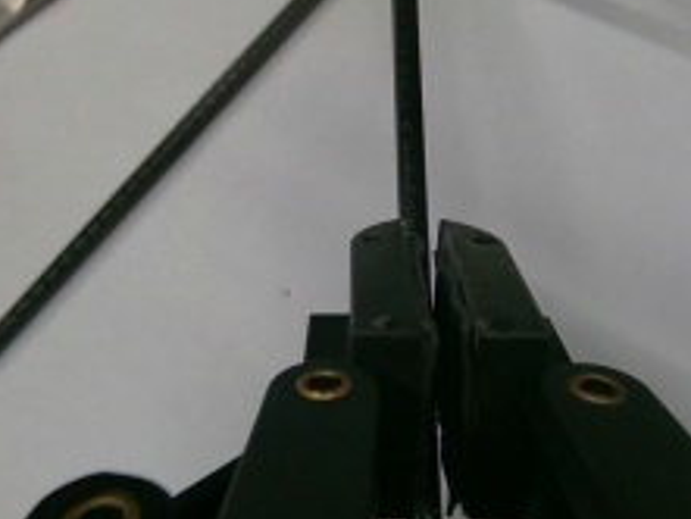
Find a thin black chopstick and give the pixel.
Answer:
(411,35)

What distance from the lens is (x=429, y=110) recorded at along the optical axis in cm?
18.5

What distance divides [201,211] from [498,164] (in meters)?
0.078

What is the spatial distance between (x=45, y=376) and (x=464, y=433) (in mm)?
121

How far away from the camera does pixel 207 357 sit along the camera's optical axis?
0.529 feet

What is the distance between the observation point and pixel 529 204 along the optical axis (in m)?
0.170

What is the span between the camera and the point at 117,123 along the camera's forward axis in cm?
19.4

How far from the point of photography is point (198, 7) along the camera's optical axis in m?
0.210

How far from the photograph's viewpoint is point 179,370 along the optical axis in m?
0.160

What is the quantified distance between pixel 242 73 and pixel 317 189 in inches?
1.83

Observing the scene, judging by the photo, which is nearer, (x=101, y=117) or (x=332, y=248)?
(x=332, y=248)

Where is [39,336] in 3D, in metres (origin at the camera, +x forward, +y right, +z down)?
(0.168, -0.075, 0.019)

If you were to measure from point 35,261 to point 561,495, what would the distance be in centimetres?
15.2

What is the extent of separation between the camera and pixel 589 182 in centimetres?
17.1

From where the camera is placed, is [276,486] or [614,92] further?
[614,92]

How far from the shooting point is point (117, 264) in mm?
174

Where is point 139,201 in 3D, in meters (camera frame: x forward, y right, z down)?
(0.182, -0.055, -0.016)

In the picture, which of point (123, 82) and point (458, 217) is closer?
point (458, 217)
